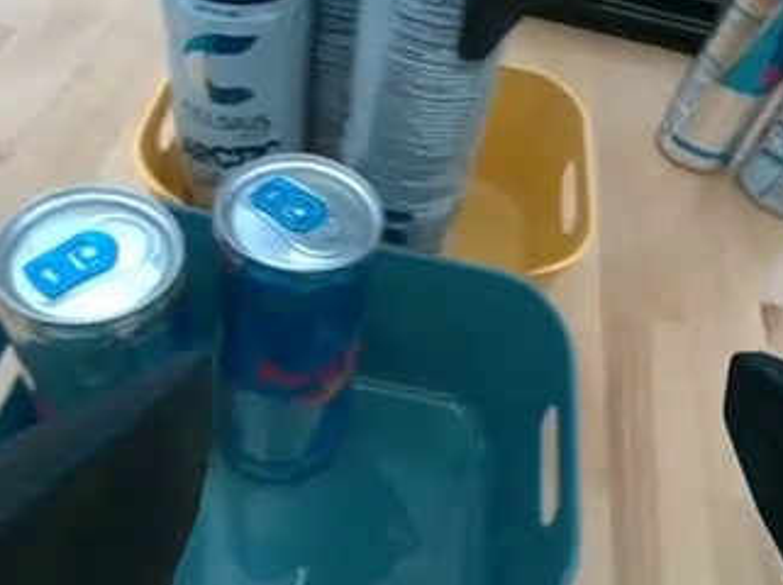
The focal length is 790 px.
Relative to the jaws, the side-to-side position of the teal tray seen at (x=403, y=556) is 15 millimetres left.
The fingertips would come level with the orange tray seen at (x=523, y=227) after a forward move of 323 millimetres.
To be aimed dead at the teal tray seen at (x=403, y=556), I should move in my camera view down.
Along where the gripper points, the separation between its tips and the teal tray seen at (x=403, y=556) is 158 millimetres.
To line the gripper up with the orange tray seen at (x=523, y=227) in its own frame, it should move 49 millimetres right and 84 millimetres down.
